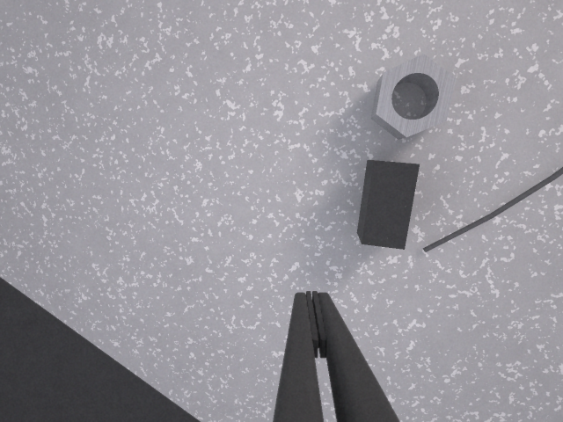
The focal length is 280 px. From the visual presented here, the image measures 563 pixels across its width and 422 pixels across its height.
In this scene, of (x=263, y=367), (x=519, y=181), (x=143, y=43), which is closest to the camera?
(x=519, y=181)

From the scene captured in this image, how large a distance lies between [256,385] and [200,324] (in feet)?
0.226

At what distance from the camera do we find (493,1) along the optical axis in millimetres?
160

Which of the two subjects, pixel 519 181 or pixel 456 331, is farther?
pixel 456 331

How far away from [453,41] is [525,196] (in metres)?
0.104

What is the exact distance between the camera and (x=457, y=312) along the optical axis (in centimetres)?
19.6

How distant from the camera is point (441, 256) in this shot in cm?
19.1

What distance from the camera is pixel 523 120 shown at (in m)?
0.169

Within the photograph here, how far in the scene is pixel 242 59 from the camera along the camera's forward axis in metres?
0.187

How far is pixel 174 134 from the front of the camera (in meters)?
0.204

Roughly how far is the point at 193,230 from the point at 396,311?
0.528 feet

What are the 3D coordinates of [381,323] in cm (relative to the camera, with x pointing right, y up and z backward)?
(7.3, -8.2, -20.6)

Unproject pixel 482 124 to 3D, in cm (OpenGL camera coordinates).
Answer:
(12.3, 5.3, -17.2)

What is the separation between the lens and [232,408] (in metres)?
0.241

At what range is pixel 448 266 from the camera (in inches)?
7.53

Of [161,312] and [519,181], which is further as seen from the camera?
[161,312]

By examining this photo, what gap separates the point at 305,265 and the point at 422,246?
8.1 centimetres
